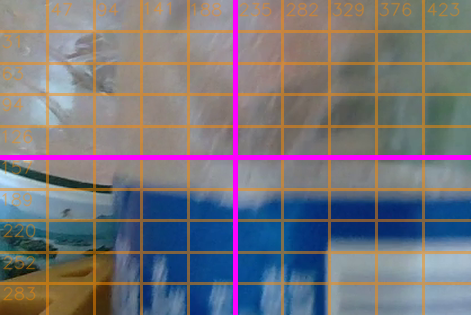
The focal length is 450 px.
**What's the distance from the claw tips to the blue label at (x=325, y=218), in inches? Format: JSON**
{"value_in": 2.0}

